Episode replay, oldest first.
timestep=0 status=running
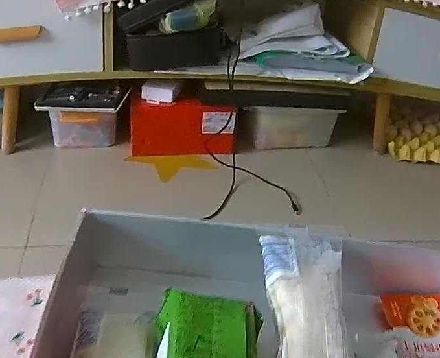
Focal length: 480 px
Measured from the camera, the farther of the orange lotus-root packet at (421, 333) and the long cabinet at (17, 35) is the long cabinet.
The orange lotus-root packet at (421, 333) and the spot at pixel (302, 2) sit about 0.90 metres from each other.
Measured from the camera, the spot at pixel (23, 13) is 0.84 metres away.
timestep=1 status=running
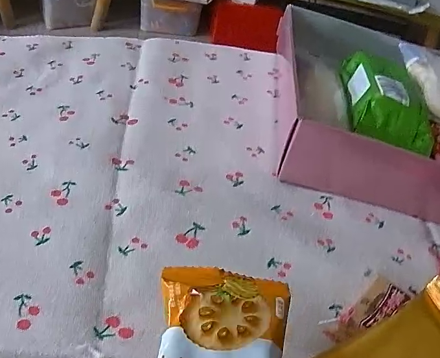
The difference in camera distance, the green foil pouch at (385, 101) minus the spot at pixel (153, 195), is 0.05 metres.
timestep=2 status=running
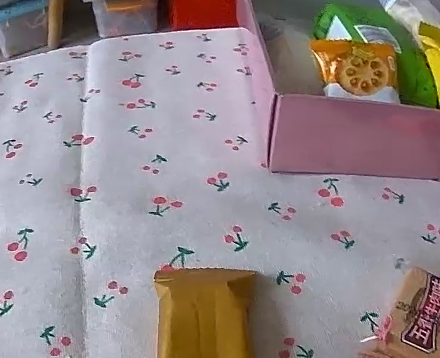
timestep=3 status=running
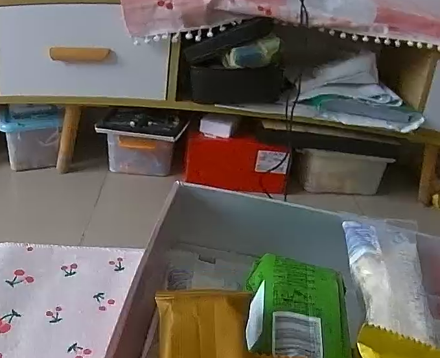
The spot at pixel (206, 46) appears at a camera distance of 0.94 metres.
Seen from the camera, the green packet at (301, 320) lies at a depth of 0.20 metres.
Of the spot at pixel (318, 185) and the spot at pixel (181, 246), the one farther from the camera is the spot at pixel (318, 185).
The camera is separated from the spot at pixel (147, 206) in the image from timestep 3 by 1.01 metres.
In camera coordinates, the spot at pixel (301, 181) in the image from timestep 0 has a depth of 1.05 metres.
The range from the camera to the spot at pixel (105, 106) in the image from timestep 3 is 1.01 metres.
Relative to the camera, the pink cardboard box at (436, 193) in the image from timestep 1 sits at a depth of 0.29 metres.
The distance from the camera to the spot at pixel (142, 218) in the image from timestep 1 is 0.26 metres.
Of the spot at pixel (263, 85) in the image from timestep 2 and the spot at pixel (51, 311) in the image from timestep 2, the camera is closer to the spot at pixel (51, 311) in the image from timestep 2.
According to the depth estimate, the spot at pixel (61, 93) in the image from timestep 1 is 0.34 metres from the camera.
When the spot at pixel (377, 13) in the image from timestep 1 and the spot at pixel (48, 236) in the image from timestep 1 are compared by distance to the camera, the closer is the spot at pixel (48, 236) in the image from timestep 1.
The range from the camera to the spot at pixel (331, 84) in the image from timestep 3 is 1.03 metres.
